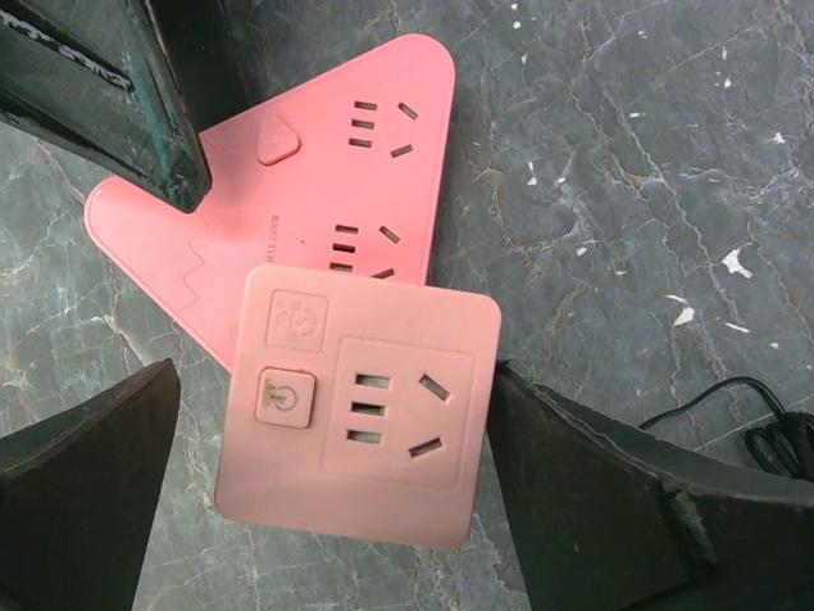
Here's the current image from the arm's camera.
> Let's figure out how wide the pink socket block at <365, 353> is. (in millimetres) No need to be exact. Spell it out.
fifty-eight millimetres
